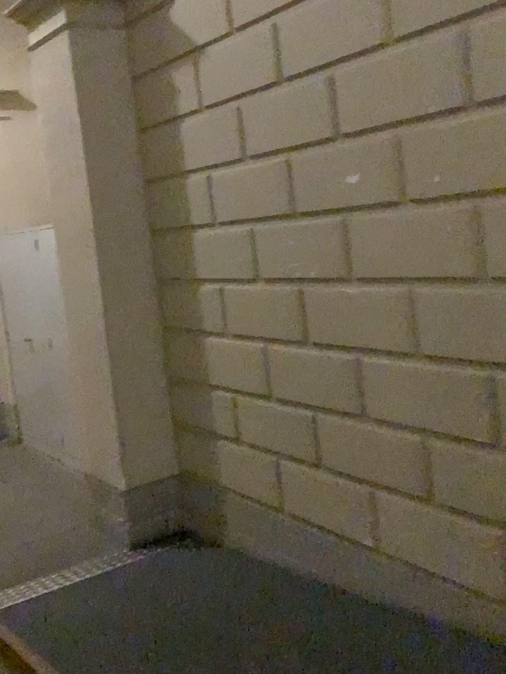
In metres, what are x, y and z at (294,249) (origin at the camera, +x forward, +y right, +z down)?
(3.52, 0.18, -0.38)

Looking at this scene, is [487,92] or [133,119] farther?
[133,119]

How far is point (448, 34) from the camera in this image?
2.63 m

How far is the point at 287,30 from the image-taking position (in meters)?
3.31

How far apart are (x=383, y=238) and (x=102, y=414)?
7.76 ft

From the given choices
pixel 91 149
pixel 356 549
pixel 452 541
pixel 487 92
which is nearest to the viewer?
pixel 487 92

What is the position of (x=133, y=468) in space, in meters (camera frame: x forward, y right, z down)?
(4.67, -0.68, 0.75)

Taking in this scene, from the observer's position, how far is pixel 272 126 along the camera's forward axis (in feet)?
11.5

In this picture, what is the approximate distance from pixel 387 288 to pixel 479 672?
1328 millimetres

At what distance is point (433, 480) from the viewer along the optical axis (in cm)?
307

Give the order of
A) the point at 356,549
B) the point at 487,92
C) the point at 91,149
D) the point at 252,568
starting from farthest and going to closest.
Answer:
the point at 91,149
the point at 252,568
the point at 356,549
the point at 487,92

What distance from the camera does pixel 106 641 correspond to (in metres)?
3.40

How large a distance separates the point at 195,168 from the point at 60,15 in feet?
3.70

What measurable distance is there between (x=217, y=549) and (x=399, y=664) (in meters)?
1.73

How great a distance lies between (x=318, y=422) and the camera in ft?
11.8

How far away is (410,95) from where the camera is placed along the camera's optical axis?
2.81 metres

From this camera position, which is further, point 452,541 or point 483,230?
point 452,541

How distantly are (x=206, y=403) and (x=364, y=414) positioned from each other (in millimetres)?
1294

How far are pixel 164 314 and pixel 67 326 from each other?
0.68 metres

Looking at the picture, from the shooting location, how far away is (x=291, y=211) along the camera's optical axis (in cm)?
349

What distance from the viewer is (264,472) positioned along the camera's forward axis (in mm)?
4024

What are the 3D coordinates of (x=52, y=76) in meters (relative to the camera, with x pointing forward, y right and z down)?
(4.31, -1.08, -1.41)
